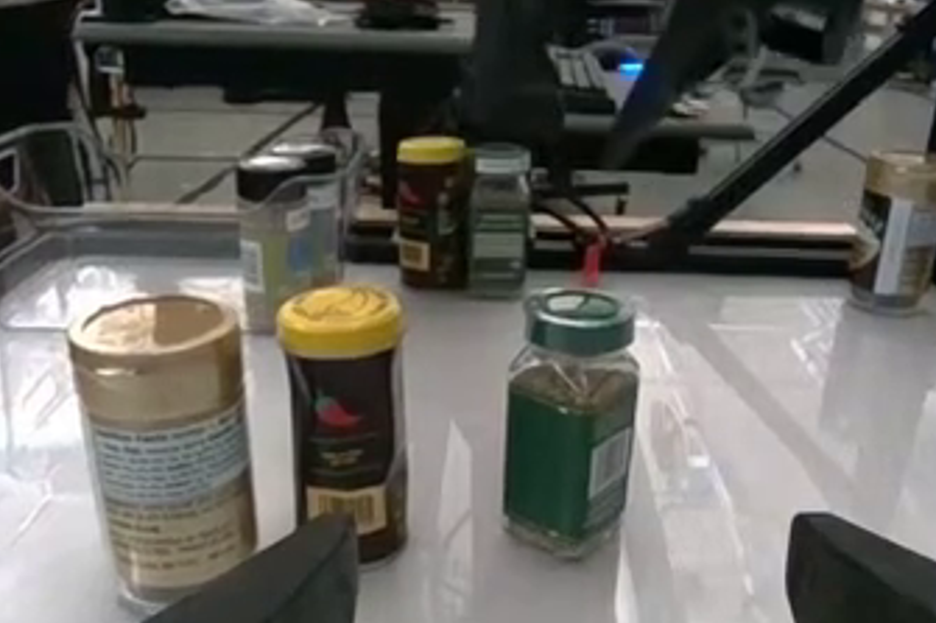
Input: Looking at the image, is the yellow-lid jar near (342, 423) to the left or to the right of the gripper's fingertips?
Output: Left.
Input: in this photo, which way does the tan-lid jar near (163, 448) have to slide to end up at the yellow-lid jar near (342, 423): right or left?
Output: Right.
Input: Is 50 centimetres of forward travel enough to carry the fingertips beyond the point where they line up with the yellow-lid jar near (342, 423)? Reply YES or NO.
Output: YES.
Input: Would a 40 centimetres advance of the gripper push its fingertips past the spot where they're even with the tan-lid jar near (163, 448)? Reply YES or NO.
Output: YES.
